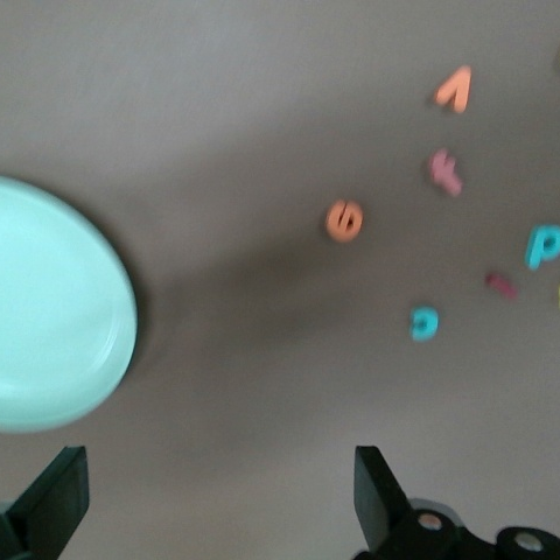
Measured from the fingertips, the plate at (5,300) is 9.8 inches away.
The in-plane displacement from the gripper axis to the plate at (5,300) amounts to 6.8 inches left and 1.4 inches up.
